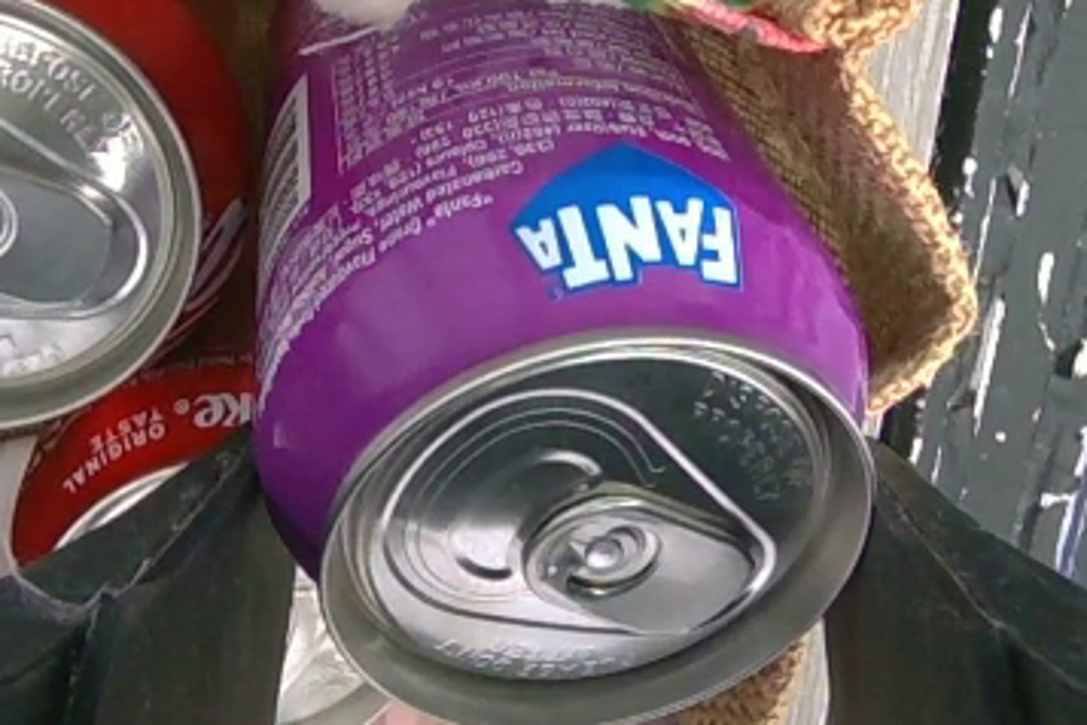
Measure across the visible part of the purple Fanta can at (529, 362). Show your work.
Real span ≈ 5.9 cm
Endpoints: (260, 362), (866, 362)
Span in the image = 866 - 260 = 606 px
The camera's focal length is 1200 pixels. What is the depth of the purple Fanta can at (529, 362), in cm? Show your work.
Depth = focal length * real span / span in the image = 1200 * 5.9 / 606 = 11.7 cm
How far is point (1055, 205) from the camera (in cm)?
31.2
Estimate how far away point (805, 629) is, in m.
0.125
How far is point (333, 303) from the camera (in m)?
0.111
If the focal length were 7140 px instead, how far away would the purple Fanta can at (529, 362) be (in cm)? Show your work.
Depth = focal length * real span / span in the image = 7140 * 5.9 / 606 = 69.5 cm
